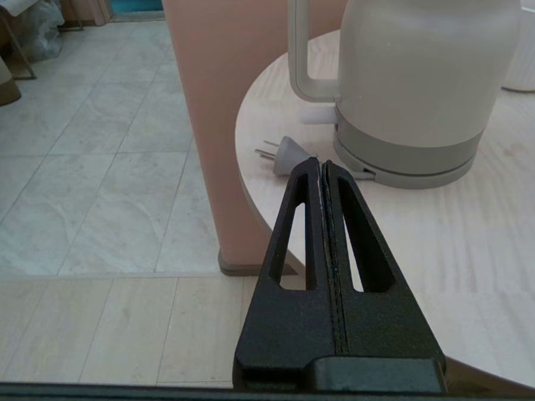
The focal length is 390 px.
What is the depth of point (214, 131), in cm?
84.9
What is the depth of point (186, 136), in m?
1.724
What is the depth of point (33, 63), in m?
2.237
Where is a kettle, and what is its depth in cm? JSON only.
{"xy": [432, 21], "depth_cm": 26.6}
